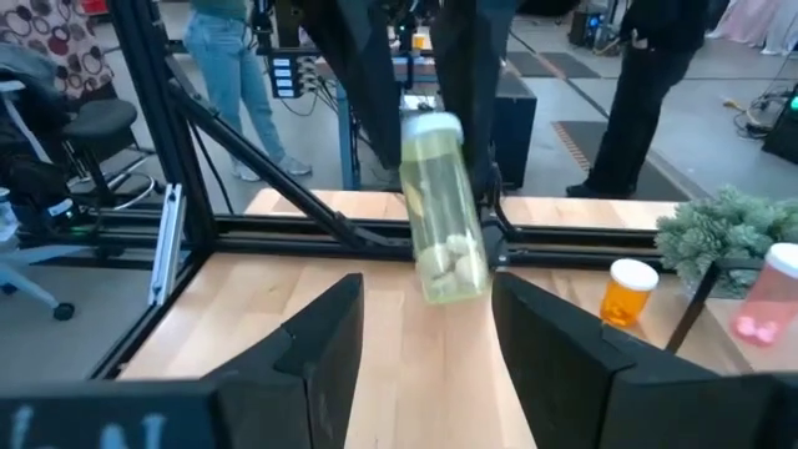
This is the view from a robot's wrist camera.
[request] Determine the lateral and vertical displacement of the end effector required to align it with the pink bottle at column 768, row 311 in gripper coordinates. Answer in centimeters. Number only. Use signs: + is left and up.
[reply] [-21.2, -8.0]
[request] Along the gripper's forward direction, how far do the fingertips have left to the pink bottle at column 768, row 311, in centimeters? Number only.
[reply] 11.1
